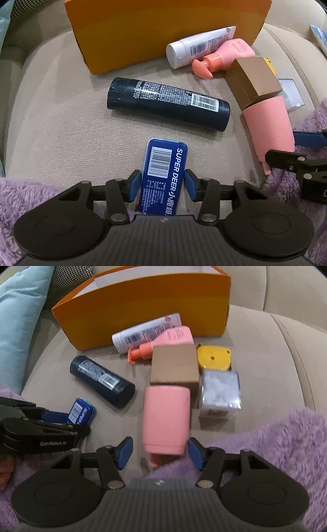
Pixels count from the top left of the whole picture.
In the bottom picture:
Question: Depth reading at the pink pump bottle located at (171, 339) in inches? Just the number.
Answer: 7.2

Question: Which is the far one, the brown carton located at (174, 367) or the orange box located at (143, 304)?
Answer: orange box

Question: Along the viewing direction, how far away is the yellow tape measure located at (213, 358) in inches? Just the number.
Answer: 7.1

Question: Measure the straight-line distance from the brown carton located at (174, 367) to the pink pump bottle located at (171, 339). Report lengths in inches. Just the number.
Answer: 2.1

Question: Where along the depth axis is the spot at (120, 426), counting from the camera in inches? Just the number.
Answer: 7.1

